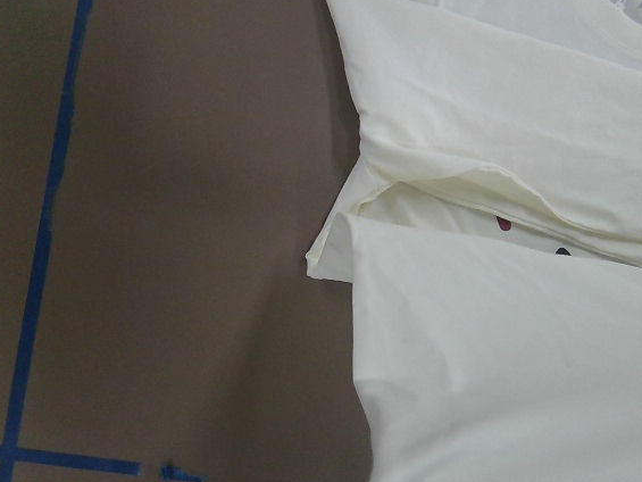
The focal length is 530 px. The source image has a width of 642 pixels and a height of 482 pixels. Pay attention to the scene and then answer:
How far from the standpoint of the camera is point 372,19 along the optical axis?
38.8 centimetres

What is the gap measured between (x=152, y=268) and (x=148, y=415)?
0.11m

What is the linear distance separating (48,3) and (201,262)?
20.8 centimetres

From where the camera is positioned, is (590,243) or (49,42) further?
(590,243)

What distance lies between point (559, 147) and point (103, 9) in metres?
0.35

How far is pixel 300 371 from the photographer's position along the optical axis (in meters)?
0.40

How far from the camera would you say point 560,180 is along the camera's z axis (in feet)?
1.35

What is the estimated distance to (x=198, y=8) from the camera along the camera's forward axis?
385 millimetres

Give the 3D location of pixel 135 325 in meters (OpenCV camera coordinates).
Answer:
(-0.134, 0.061, 0.386)

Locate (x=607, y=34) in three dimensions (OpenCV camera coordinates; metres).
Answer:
(0.228, -0.164, 0.415)

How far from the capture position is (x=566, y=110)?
0.41 m

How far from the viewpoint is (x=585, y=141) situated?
41.3cm

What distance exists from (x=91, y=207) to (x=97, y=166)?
1.15 inches

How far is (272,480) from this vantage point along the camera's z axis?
39.9cm

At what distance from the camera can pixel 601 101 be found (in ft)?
1.36

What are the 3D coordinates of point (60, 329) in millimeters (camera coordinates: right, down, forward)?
(-185, 63, 381)

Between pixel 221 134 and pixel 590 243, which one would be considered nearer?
pixel 221 134

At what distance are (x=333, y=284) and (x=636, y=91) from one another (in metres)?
0.29

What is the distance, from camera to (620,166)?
1.369ft

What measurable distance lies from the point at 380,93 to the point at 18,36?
0.836 ft

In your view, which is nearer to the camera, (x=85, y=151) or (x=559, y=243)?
(x=85, y=151)
